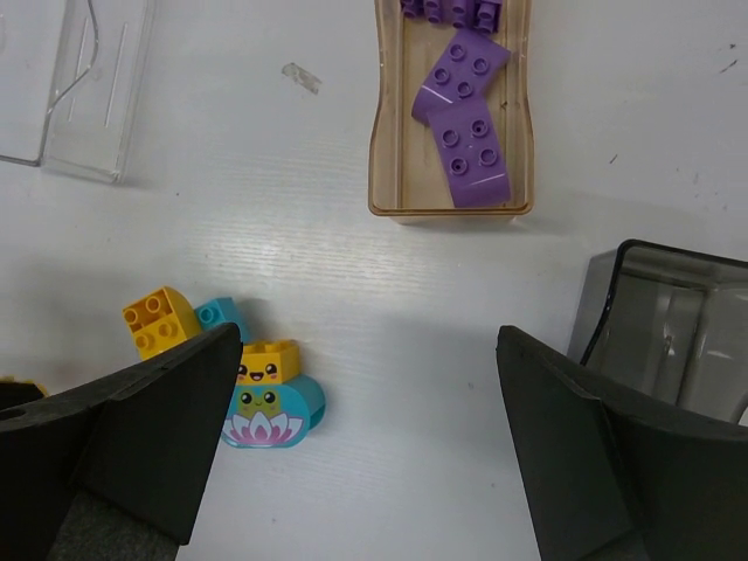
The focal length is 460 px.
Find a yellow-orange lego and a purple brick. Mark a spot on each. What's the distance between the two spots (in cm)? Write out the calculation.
Yellow-orange lego: at (161, 320), depth ≈ 25.7 cm
Purple brick: at (473, 164), depth ≈ 24.5 cm
Offset in the image plane ≈ 19.3 cm
Depth offset = 25.7 − 24.5 = 1.2 cm
Distance = √(offset in the image plane² + depth offset²) = √(19.3² + 1.2²) = 19.3 cm
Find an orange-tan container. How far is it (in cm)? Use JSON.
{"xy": [409, 187], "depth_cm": 29.2}
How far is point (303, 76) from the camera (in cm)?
30.5
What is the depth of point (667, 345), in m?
0.263
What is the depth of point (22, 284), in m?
0.341
